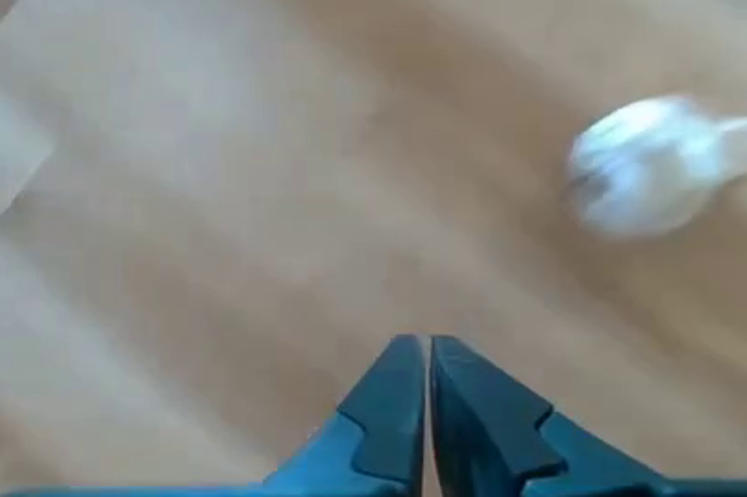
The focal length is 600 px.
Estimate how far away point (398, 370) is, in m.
0.09
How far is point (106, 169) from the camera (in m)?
0.22
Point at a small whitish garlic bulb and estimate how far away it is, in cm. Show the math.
Pixel: (659, 154)
Edge pixels: (645, 100), (700, 211)
Apparent size = √((700 - 645)² + (211 - 100)²) = 124 px
Actual size ≈ 3.7 cm
Depth = focal length × actual size / apparent size = 600 × 3.7 / 124 = 17.9 cm
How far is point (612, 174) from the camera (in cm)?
17.8
